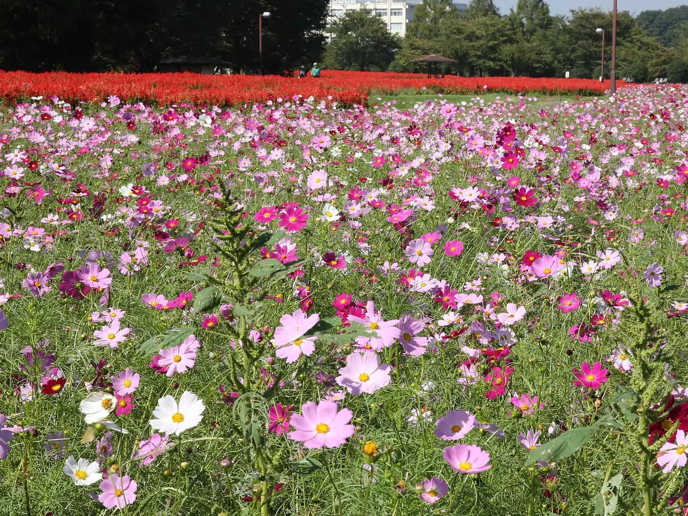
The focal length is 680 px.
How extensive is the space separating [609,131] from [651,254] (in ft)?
11.6

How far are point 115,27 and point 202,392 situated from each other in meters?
31.8

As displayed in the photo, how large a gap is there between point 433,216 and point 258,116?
4.46m

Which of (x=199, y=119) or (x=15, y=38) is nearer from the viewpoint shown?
(x=199, y=119)

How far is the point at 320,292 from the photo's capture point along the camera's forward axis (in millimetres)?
2735

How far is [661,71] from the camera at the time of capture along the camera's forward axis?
2445 inches

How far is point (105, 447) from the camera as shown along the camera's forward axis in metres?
1.50

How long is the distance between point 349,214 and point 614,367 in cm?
138

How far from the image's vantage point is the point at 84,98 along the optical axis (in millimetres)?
10075

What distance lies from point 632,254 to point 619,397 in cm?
225

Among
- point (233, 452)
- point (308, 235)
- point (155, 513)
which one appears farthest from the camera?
point (308, 235)

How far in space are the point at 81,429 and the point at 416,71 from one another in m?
61.4

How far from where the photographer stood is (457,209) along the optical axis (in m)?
3.31

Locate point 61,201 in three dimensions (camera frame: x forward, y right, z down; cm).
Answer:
(379, -151, -30)

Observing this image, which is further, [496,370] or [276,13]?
[276,13]

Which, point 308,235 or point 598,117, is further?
point 598,117

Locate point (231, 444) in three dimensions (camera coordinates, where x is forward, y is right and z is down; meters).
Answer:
(1.74, -0.28, 0.47)

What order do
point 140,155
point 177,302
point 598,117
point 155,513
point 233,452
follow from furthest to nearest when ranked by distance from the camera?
point 598,117
point 140,155
point 177,302
point 233,452
point 155,513

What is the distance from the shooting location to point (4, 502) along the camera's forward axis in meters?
1.48

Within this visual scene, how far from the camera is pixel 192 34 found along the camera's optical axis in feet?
111

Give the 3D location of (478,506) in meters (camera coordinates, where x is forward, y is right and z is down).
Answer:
(1.40, 0.28, 0.52)

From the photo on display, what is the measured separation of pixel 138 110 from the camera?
799 centimetres

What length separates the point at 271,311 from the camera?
7.83ft
